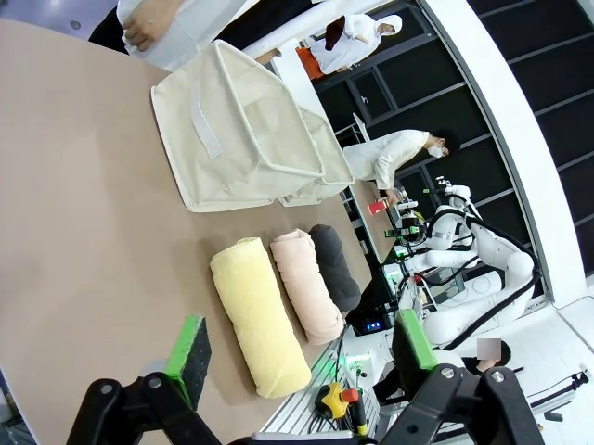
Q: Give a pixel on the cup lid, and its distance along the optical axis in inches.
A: Not visible
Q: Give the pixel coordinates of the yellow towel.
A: (262, 320)
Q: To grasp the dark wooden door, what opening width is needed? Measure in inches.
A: Dark wooden door not found
